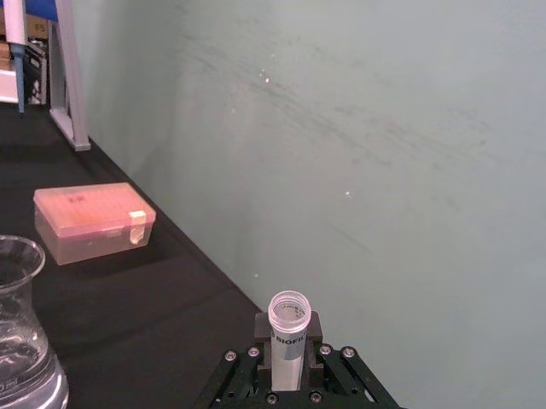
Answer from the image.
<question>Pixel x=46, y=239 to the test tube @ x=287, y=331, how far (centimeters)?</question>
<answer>37.3 centimeters</answer>
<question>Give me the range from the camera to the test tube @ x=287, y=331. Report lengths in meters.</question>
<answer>0.139 meters</answer>
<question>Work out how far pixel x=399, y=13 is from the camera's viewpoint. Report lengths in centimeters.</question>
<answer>60.4 centimeters</answer>
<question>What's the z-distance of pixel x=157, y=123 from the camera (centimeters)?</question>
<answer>112.5 centimeters</answer>
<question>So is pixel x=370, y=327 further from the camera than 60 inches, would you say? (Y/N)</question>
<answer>N</answer>
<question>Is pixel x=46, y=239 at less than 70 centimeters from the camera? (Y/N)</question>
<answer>Y</answer>
